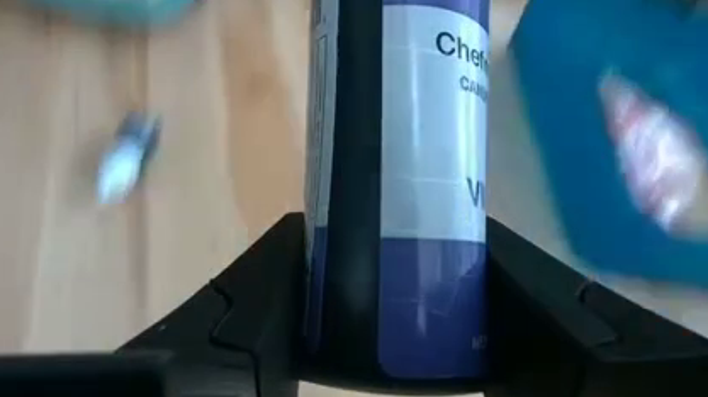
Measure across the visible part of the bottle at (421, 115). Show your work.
Actual span ≈ 2.9 cm
Edges: (308, 114), (487, 116)
Apparent span = √((487 - 308)² + (116 - 114)²) = 179 px
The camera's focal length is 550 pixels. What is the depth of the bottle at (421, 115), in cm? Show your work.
Distance = focal length · actual span / apparent span = 550 · 2.9 / 179 = 8.9 cm
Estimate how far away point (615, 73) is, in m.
0.51
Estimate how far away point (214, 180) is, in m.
0.29
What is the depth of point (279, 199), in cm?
29.9
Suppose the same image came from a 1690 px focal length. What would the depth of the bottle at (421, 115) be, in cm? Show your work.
Distance = focal length · actual span / apparent span = 1690 · 2.9 / 179 = 27.4 cm
